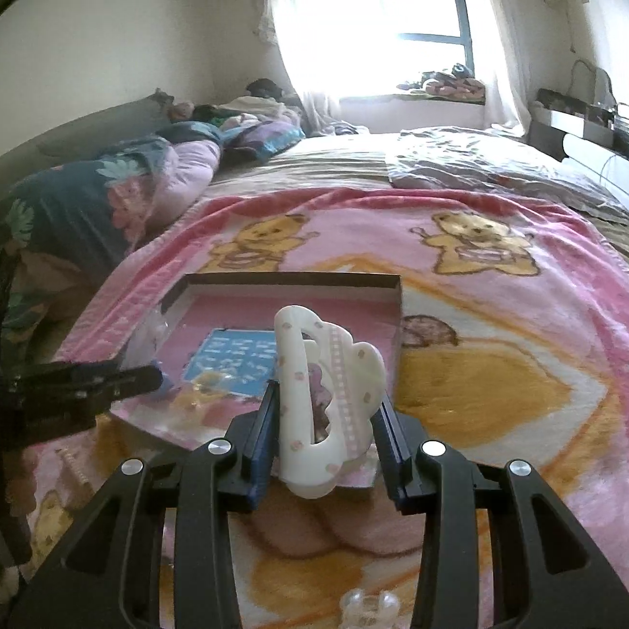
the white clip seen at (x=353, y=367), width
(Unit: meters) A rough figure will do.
0.03m
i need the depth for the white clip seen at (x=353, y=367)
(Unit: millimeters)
102mm
